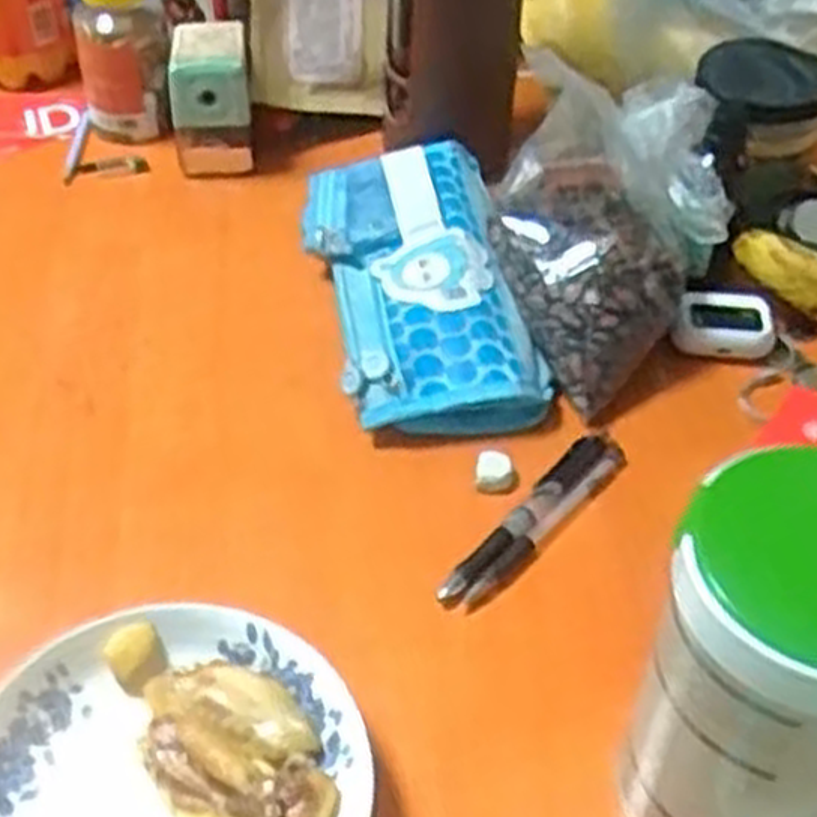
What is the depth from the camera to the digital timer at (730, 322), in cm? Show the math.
Edges: (670, 332), (777, 338)
Real size across the line of sight ≈ 6.4 cm
Size in the image = √((777 − 670)² + (338 − 332)²) = 107 px
Focal length ≈ 1180 px
Distance = focal length × real size ÷ size in the image = 1180 × 6.4 ÷ 107 = 70.6 cm
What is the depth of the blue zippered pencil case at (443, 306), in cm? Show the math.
Edges: (385, 153), (464, 436)
Real size across the line of sight ≈ 17.8 cm
Size in the image = √((464 − 385)² + (436 − 153)²) = 294 px
Distance = focal length × real size ÷ size in the image = 1180 × 17.8 ÷ 294 = 71.4 cm
